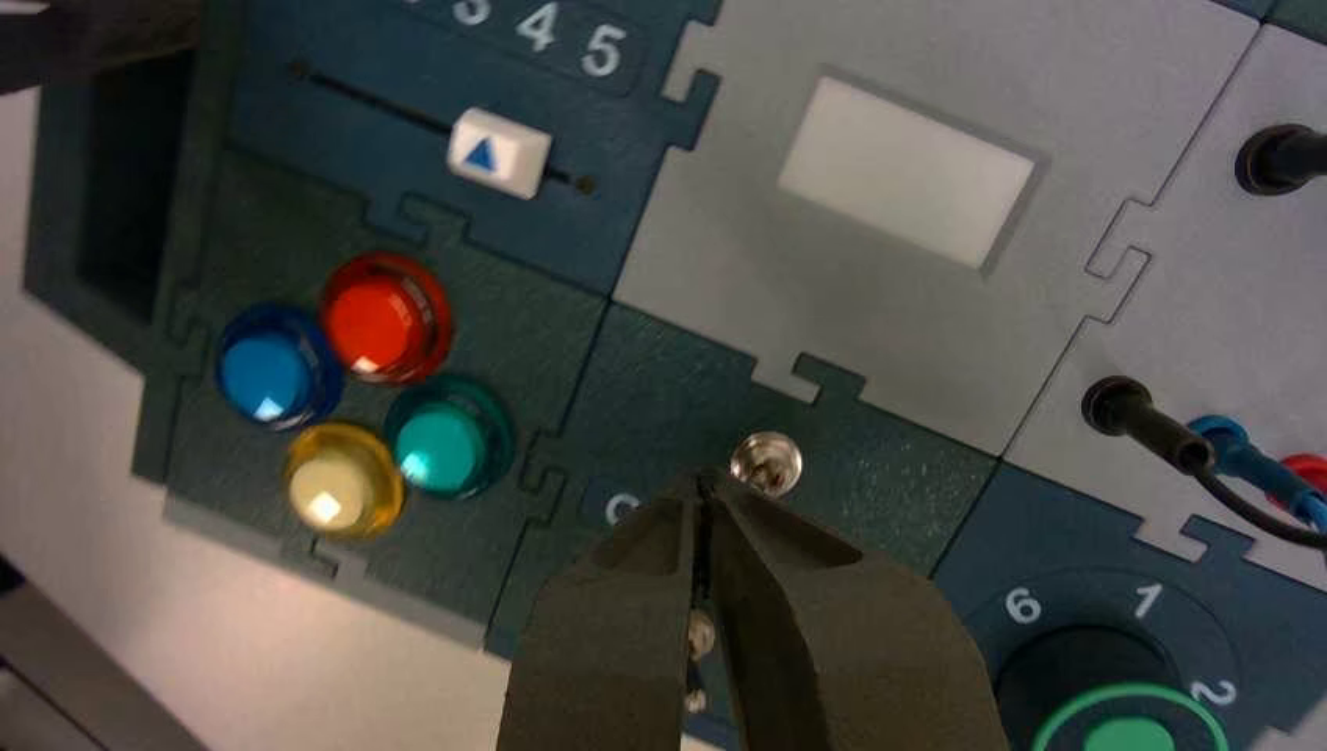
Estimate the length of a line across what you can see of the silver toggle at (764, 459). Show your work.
Actual size ~ 1.7 cm
Edge pixels: (738, 445), (798, 477)
Size in pixels = sqrt((798 - 738)**2 + (477 - 445)**2) = 68 px
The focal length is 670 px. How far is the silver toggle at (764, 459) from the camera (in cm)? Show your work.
Depth = focal length * actual size / size in pixels = 670 * 1.7 / 68 = 16.8 cm
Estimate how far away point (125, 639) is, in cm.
20.5
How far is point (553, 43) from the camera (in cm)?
14.4
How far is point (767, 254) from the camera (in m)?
0.15
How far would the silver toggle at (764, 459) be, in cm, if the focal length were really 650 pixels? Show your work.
Depth = focal length * actual size / size in pixels = 650 * 1.7 / 68 = 16.2 cm
